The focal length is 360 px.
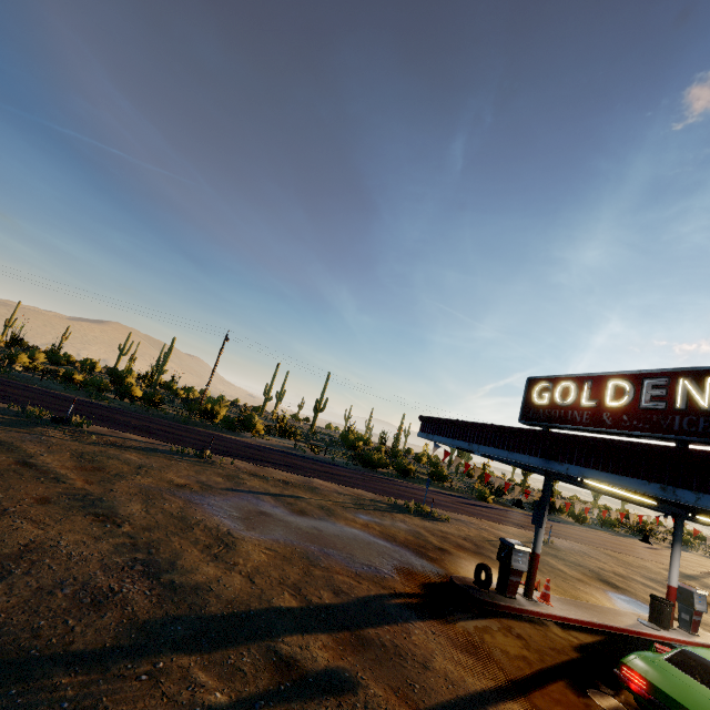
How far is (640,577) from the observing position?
19922 millimetres

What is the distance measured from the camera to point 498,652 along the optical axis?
7.66m

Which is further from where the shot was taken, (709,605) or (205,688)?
(709,605)

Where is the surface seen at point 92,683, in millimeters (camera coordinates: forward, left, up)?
(4215, 3115, -3905)

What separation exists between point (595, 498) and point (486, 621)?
58.8 meters

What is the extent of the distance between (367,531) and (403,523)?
11.0ft

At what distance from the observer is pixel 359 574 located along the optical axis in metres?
9.59

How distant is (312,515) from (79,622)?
29.9 ft

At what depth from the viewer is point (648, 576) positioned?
2064cm

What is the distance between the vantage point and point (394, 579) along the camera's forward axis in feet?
32.4

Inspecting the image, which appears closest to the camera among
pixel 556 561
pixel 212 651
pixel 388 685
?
pixel 212 651

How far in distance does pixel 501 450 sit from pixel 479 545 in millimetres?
10114

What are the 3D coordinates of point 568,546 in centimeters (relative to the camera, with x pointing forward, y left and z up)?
(2253, -1355, -1215)

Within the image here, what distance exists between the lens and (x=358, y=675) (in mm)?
5664

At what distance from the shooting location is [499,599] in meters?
10.2

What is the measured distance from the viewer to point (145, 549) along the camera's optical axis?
300 inches

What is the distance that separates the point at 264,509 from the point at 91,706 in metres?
8.75

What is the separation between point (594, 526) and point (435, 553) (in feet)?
124

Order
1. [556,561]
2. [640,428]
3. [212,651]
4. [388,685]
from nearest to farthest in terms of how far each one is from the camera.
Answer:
[212,651] < [388,685] < [640,428] < [556,561]

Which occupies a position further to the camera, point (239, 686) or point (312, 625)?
point (312, 625)

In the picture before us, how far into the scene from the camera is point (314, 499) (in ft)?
51.8

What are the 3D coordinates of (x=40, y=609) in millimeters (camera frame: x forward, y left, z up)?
(5109, 4527, -3664)

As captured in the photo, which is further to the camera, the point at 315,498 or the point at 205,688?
the point at 315,498
